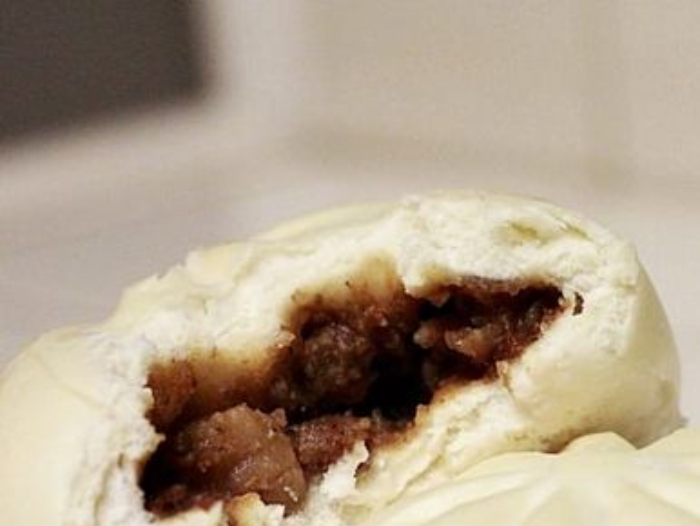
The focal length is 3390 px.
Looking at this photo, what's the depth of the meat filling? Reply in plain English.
From where the picture was taken, the meat filling is about 406 mm away.
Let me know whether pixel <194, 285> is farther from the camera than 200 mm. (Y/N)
Y
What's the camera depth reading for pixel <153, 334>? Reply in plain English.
Pixel <153, 334> has a depth from the camera of 391 mm.
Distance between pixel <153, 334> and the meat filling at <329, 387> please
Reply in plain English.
The distance of pixel <153, 334> from the meat filling at <329, 387> is about 25 mm.
